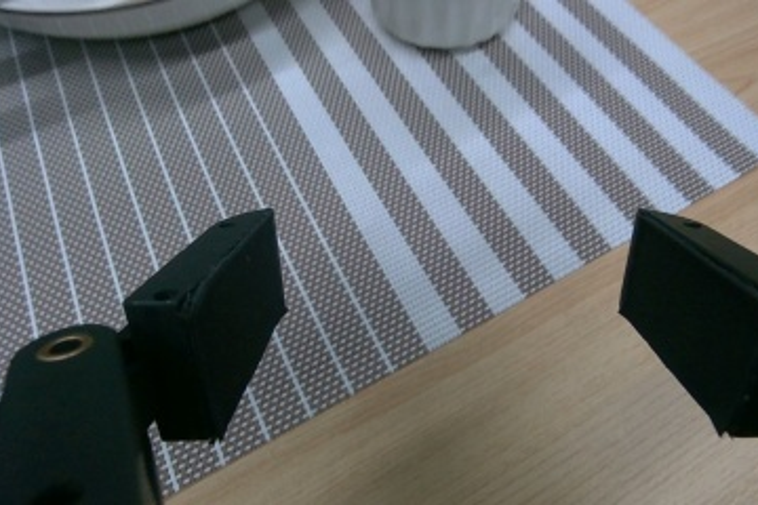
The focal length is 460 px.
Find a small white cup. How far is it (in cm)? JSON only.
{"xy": [432, 24], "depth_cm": 17.6}
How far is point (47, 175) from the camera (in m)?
0.162
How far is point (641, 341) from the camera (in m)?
0.135
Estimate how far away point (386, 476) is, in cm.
12.0
